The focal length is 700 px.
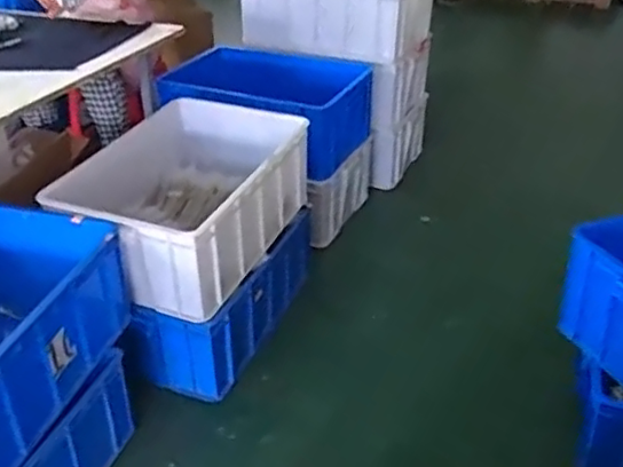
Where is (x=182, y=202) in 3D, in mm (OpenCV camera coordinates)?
(-342, -84, 1849)

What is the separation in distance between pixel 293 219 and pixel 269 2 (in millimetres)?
856

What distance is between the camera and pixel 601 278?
1333 mm

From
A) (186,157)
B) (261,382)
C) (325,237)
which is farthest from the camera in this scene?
(325,237)

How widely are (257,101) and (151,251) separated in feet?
2.535

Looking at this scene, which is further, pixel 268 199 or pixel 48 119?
pixel 48 119

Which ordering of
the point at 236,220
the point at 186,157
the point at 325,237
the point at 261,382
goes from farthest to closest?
the point at 325,237 → the point at 186,157 → the point at 261,382 → the point at 236,220

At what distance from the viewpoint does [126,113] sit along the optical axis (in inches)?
84.22

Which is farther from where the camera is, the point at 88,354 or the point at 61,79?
the point at 61,79

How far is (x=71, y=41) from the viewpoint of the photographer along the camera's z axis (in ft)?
6.344

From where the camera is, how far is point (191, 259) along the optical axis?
4.737 ft

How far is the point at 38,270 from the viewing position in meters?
1.513

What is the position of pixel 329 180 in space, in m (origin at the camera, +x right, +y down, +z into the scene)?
(0.053, -0.160, 2.092)

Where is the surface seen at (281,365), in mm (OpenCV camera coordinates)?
(-80, 350, 1841)

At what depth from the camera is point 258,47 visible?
95.25 inches

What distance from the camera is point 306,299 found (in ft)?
7.882

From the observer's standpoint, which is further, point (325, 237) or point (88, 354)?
point (325, 237)

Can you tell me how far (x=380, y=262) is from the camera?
2460mm

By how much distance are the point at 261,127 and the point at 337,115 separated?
1.104 feet

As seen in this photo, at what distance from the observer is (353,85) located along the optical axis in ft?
6.884

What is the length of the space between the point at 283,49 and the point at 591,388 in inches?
59.44

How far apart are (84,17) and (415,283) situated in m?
1.303

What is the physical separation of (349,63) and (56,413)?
1418 millimetres
